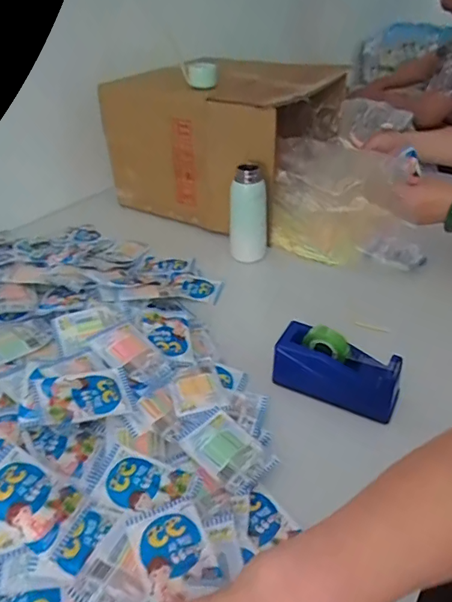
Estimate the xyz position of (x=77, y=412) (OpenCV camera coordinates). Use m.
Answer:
(-0.157, 0.118, 0.493)

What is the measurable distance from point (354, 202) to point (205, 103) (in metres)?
0.311

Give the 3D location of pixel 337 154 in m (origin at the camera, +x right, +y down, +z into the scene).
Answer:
(0.203, -0.268, 0.847)

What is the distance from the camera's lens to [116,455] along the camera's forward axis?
1.636ft

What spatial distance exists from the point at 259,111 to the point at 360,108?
0.349 metres

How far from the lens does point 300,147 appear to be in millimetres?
861

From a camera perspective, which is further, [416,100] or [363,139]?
[416,100]

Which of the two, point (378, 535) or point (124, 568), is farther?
point (124, 568)

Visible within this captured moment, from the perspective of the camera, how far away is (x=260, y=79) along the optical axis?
1.007 m

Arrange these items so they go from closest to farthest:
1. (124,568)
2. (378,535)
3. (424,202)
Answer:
1. (378,535)
2. (124,568)
3. (424,202)

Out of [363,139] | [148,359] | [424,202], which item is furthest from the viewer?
[363,139]

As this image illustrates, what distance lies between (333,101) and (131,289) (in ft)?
2.142

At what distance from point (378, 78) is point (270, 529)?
213.5cm

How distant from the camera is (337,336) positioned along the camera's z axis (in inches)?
21.89

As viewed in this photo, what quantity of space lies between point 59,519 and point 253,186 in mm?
565

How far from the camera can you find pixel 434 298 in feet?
2.748

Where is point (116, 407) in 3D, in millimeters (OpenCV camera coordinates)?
(-121, 118, 514)

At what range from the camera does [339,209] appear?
842mm

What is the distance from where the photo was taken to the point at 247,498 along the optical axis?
45.6cm

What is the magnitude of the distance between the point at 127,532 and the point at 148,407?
14.1 cm

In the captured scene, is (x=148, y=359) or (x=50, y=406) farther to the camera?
(x=148, y=359)

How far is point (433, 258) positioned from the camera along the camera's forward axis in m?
0.820

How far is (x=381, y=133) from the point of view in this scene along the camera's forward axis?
37.81 inches
